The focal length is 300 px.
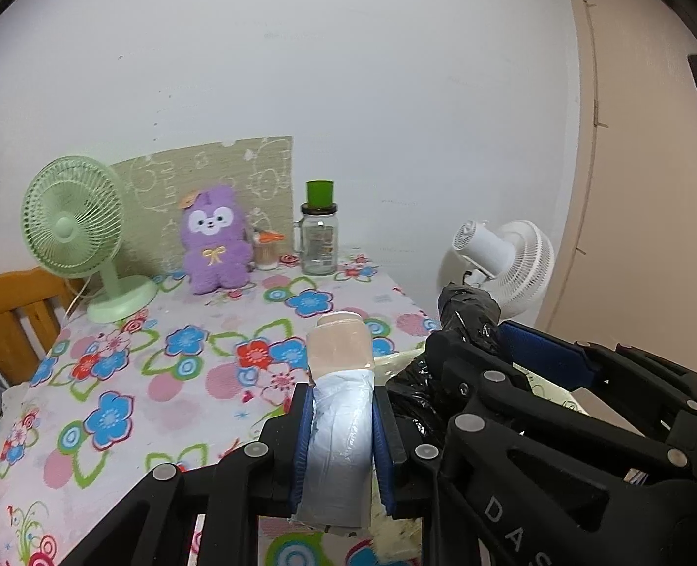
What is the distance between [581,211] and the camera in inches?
35.10

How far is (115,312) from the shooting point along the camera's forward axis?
1.483ft

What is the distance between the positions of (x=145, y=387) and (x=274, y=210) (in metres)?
0.477

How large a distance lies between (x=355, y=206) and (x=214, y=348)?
485 millimetres

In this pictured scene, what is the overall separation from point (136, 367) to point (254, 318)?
0.208 meters

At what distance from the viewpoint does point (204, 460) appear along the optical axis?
24.4 cm

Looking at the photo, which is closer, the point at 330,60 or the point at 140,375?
the point at 140,375

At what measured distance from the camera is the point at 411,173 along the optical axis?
742 millimetres

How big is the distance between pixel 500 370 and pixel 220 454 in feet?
0.934

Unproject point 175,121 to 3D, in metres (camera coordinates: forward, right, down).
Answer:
(0.501, -0.359, -0.357)

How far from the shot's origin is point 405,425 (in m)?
0.085

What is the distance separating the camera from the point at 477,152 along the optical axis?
772mm

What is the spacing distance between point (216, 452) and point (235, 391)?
90 mm

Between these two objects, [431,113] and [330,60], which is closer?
[330,60]

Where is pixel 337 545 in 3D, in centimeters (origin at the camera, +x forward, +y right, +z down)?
(18.0, -0.7, 21.4)

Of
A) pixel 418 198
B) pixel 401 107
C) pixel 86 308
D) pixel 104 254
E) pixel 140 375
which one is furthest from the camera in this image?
pixel 418 198

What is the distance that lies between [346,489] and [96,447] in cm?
35.0

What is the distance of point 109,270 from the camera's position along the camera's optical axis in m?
0.467

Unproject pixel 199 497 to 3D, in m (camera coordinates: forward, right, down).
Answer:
(0.054, -0.037, 0.052)

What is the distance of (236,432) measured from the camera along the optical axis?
27.9 cm

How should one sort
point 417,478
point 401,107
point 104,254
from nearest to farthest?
1. point 417,478
2. point 104,254
3. point 401,107

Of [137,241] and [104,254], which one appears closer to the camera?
[104,254]

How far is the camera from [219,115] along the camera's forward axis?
533mm
